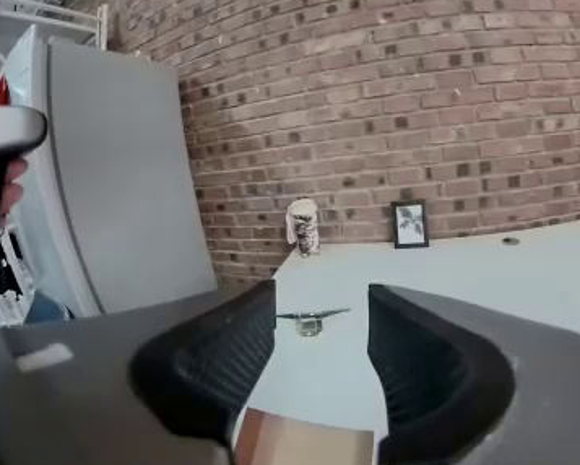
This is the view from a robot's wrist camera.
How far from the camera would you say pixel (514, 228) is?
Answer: 62.8 centimetres
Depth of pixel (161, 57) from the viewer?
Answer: 82.1 centimetres
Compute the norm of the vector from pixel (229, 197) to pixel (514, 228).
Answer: 102.5 centimetres
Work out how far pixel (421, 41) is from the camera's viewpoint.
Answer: 50.5 centimetres
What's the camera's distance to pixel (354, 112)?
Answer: 66.5 centimetres
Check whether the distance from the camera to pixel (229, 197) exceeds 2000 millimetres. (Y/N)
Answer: N
